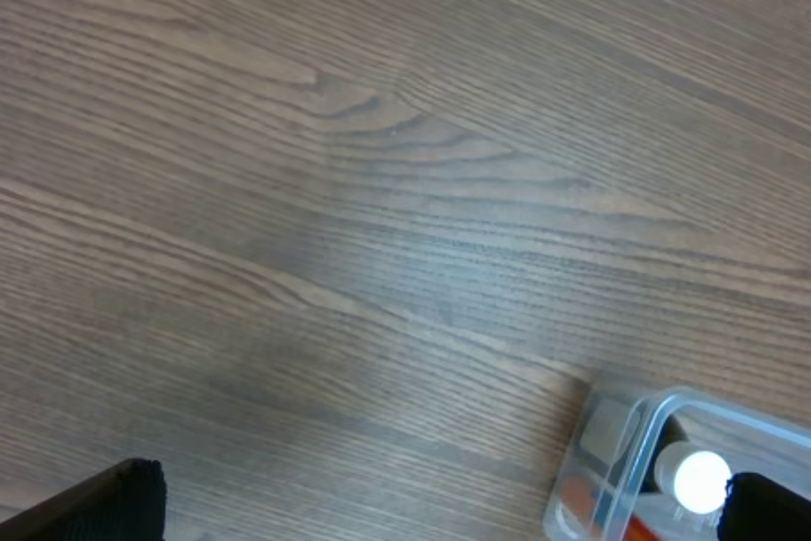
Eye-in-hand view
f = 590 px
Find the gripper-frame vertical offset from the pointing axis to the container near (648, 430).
12.3 cm down
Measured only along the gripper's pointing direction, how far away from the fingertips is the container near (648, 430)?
16.3 cm
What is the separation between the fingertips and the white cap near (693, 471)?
22.1 cm
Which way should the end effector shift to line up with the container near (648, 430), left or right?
right
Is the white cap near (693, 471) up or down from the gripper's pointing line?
down
